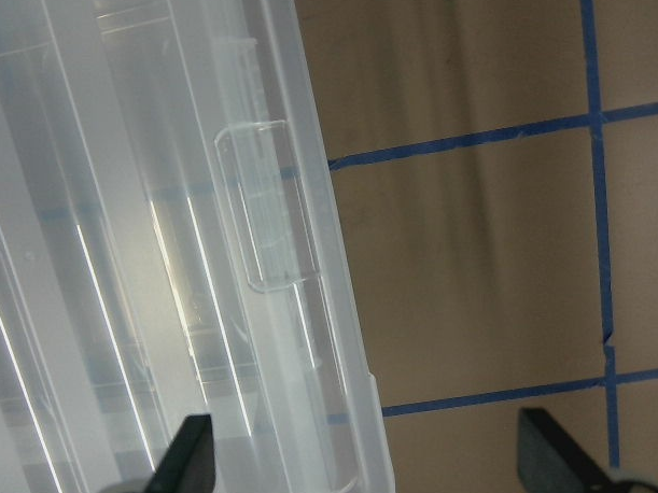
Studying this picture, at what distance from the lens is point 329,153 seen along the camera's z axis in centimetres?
42.7

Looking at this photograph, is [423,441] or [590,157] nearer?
[590,157]

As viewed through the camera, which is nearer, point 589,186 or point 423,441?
point 589,186

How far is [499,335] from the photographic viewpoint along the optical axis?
0.459 meters

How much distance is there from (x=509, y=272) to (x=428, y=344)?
0.322 feet

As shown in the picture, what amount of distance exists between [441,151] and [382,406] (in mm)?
244

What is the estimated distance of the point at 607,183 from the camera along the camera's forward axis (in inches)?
16.73

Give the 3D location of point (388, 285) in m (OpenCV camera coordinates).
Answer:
(0.053, 0.035, 0.452)

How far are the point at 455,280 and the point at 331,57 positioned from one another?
22.0cm

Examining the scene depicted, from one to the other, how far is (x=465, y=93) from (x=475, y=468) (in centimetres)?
35.4

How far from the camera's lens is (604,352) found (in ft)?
1.507

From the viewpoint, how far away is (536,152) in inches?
16.59

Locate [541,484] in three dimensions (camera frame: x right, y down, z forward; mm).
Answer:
(55, 62, 130)

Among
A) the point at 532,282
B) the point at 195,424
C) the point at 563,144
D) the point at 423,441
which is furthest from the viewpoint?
the point at 423,441

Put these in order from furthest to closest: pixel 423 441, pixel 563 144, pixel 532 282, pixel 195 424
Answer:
pixel 423 441
pixel 532 282
pixel 563 144
pixel 195 424

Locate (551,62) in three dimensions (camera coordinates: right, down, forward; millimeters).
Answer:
(181, -149, 405)

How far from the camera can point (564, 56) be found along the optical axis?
0.404 meters

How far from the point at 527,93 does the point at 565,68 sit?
3.5 centimetres

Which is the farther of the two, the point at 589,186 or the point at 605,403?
the point at 605,403

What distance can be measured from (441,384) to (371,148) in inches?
9.05

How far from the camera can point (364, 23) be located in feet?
1.322

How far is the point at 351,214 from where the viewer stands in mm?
437

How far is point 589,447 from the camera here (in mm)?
482
